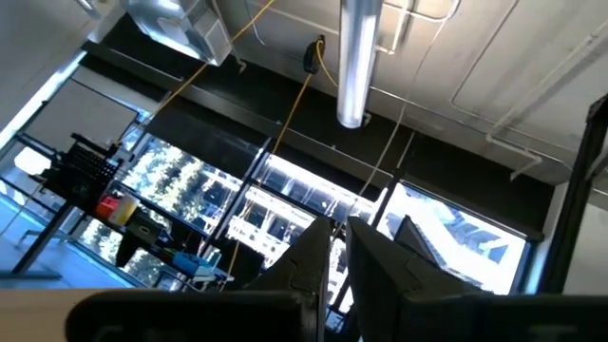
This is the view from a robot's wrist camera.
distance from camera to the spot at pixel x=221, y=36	3.26 meters
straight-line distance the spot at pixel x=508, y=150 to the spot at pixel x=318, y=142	1.98 meters
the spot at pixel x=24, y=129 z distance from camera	3.47 meters
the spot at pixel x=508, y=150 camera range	3.13 meters
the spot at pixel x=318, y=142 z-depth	3.51 meters
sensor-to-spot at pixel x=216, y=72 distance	3.76 meters
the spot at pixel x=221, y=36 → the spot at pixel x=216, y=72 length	0.58 meters
